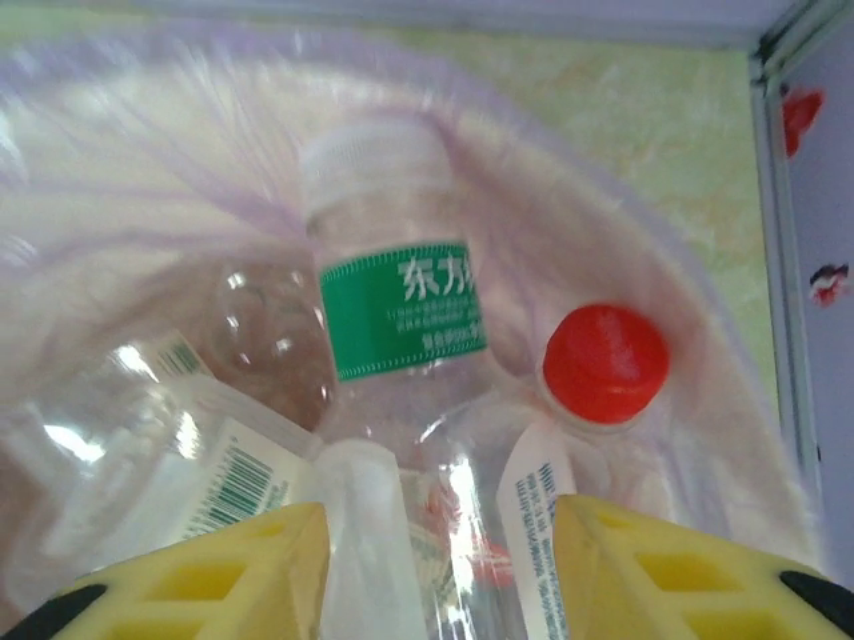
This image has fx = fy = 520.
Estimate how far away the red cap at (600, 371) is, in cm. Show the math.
Actual size ≈ 3.1 cm
Edge pixels: (575, 414), (636, 312)
Size in the image = √((636 − 575)² + (414 − 312)²) = 119 px
Distance from the camera = focal length × actual size ÷ size in the image = 520 × 3.1 ÷ 119 = 13.5 cm
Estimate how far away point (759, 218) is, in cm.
45.4
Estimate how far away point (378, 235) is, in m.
0.122
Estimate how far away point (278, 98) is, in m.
0.134
